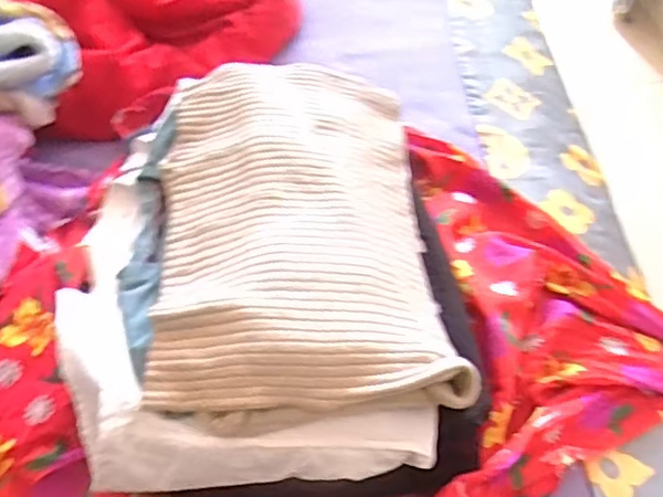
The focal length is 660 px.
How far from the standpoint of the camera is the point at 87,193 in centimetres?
101.3

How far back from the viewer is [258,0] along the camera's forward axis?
3.987 feet

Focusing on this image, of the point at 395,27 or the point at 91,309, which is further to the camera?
the point at 395,27

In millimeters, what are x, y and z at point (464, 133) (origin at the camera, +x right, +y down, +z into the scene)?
(216, -187, 1071)

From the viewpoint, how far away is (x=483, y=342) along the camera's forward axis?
0.748 meters

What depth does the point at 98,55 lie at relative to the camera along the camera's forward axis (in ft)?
3.469

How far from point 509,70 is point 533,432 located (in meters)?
0.714

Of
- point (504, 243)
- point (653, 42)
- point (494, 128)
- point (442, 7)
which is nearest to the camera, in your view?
point (504, 243)

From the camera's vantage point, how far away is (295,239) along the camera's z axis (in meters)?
0.652

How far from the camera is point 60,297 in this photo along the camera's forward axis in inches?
24.77

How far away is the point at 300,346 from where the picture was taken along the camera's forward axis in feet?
1.914

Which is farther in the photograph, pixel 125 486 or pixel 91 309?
pixel 91 309

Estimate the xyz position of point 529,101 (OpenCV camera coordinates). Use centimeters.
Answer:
(33.9, -25.2, 112.5)

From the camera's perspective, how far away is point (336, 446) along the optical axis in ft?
1.887

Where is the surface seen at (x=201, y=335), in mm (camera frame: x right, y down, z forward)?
(-115, 77, 589)

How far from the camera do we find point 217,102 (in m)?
0.833

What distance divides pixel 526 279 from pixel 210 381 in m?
0.425

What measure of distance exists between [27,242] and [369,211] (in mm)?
474

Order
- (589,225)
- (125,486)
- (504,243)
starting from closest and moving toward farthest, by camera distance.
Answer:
(125,486), (504,243), (589,225)

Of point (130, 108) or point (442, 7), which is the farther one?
point (442, 7)

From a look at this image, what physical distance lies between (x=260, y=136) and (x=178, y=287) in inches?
8.40

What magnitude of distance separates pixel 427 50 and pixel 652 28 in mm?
1214

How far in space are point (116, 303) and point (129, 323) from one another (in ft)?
0.116
